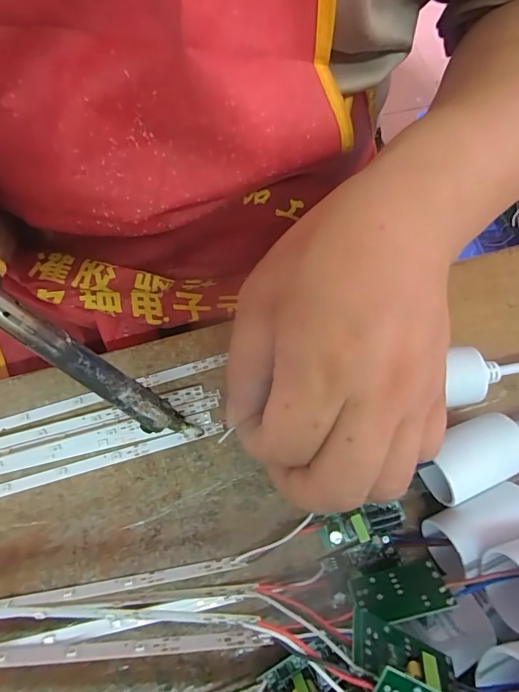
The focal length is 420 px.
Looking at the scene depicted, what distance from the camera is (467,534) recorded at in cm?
16.7

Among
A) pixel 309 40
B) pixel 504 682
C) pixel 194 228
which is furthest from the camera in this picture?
pixel 194 228

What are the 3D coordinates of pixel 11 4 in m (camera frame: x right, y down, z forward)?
(-0.099, -0.136, 0.166)

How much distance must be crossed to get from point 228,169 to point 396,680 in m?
0.205

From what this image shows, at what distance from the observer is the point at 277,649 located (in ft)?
0.573

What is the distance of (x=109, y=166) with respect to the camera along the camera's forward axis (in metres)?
0.189

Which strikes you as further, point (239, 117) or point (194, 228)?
point (194, 228)

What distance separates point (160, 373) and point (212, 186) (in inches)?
3.81

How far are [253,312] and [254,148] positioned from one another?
0.084m

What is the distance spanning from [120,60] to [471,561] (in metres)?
0.241

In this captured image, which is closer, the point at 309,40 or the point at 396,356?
the point at 396,356

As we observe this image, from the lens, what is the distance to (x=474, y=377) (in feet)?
0.648

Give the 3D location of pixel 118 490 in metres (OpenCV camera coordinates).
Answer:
(-0.066, 0.068, 0.195)

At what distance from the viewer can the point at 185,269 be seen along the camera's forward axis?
26.3cm

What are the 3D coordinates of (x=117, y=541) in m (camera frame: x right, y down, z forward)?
(-0.064, 0.088, 0.188)

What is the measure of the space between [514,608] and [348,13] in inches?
9.98

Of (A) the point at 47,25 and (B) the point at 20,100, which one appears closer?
(A) the point at 47,25

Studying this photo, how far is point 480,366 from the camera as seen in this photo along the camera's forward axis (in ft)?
0.638

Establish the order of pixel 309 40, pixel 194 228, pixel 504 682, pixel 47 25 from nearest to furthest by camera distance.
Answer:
pixel 504 682 < pixel 47 25 < pixel 309 40 < pixel 194 228

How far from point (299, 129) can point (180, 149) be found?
0.060 meters

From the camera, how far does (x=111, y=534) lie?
18.8cm

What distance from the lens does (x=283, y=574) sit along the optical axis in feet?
0.610

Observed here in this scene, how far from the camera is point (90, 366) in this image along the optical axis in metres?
0.164
